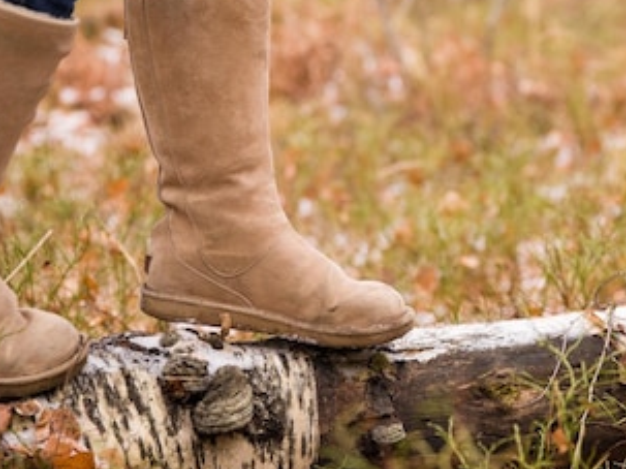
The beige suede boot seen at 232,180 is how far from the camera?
Approximately 4.6 ft.

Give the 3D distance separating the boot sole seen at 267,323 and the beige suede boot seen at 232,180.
Approximately 0.5 ft.

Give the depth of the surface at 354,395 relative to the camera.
Maybe 4.6 ft.

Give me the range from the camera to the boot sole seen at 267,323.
The depth is 4.6 ft.

